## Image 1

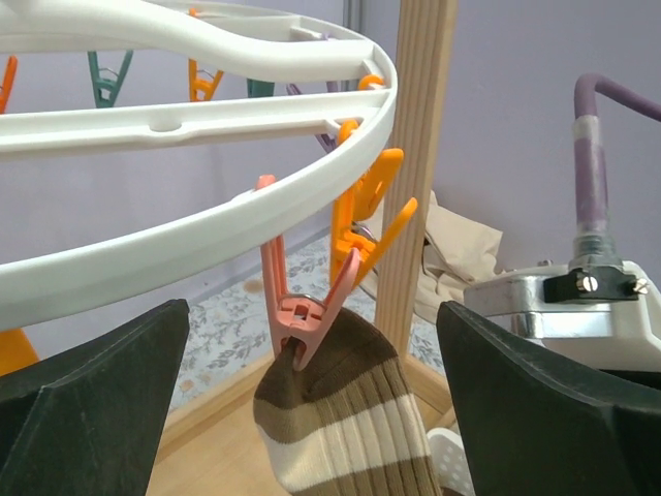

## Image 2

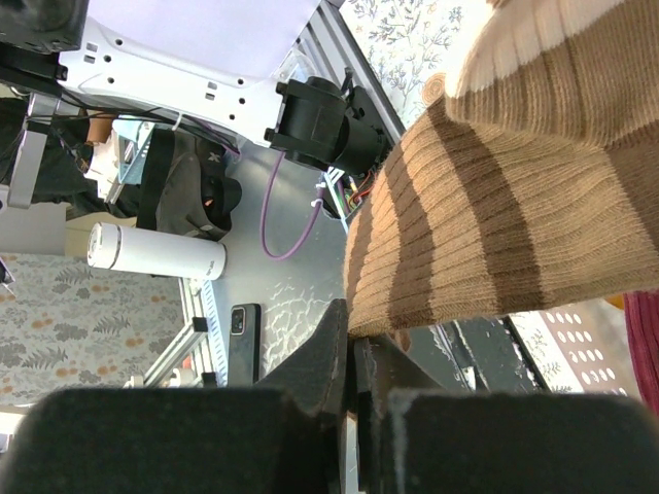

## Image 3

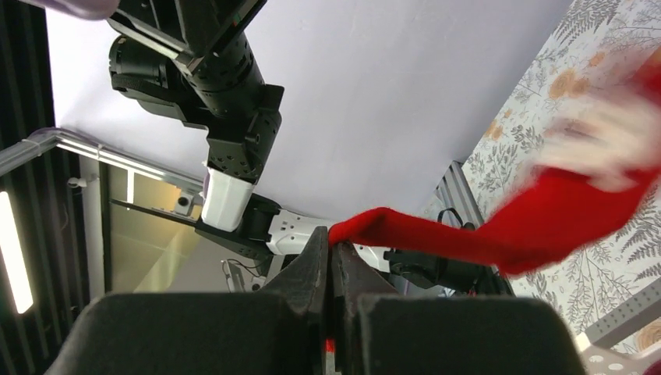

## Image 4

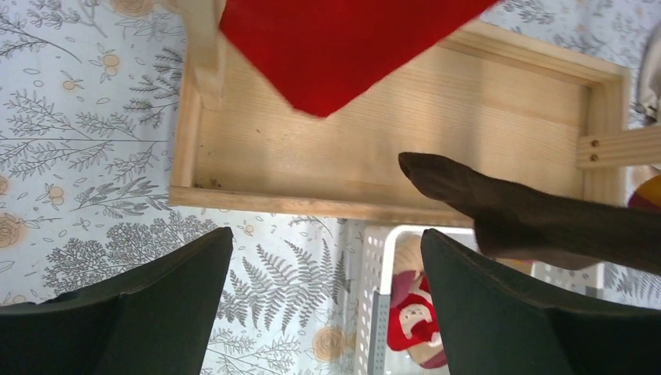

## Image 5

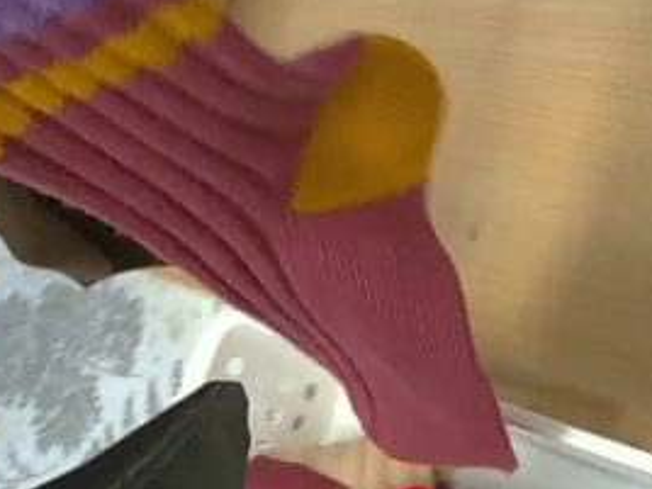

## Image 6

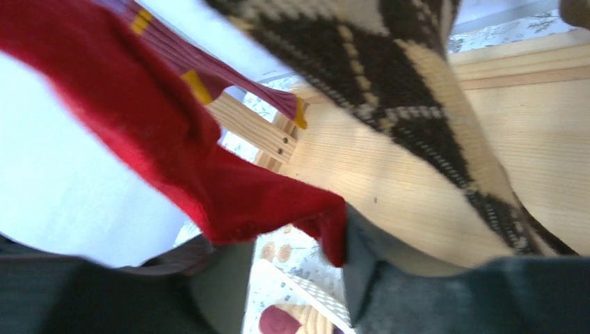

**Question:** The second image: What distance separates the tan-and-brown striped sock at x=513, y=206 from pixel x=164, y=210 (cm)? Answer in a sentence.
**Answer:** I'd say 84.6 centimeters.

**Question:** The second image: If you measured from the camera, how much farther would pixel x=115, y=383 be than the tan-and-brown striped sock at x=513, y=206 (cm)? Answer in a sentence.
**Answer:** It's 187.9 centimeters deeper.

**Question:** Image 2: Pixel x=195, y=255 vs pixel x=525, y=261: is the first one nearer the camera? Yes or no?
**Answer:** no

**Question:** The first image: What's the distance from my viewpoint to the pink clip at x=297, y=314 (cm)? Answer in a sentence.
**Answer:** It's about 15.8 centimeters away.

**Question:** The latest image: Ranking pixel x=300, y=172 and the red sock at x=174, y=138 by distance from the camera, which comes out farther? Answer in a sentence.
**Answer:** Pixel x=300, y=172 is further.

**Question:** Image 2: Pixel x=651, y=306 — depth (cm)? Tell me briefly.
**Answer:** Close to 27.9 centimeters.

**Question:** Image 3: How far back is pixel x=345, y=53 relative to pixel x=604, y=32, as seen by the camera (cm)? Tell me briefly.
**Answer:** Estimated 21.9 centimeters.

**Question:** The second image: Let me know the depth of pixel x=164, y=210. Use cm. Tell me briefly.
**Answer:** About 86.3 centimeters from the camera.

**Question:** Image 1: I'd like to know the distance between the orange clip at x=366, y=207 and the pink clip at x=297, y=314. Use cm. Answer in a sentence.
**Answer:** I'd say 6.3 centimeters.

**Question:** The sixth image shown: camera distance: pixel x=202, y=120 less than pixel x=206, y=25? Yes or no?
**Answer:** yes

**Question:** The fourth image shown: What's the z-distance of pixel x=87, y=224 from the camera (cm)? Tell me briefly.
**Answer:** 30.6 centimeters from the camera.

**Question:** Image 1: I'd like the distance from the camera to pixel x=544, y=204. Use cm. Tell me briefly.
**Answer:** Roughly 71.3 centimeters from the viewpoint.

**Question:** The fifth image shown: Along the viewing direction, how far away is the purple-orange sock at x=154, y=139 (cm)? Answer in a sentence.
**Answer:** The purple-orange sock at x=154, y=139 sits about 21.2 centimeters away.

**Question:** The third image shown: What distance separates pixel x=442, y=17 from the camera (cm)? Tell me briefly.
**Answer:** Around 60.8 centimeters.

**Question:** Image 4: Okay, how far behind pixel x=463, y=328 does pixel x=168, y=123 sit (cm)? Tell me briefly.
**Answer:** by 22.4 centimeters

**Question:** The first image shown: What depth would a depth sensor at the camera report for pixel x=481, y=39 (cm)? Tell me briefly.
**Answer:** About 68.3 centimeters.

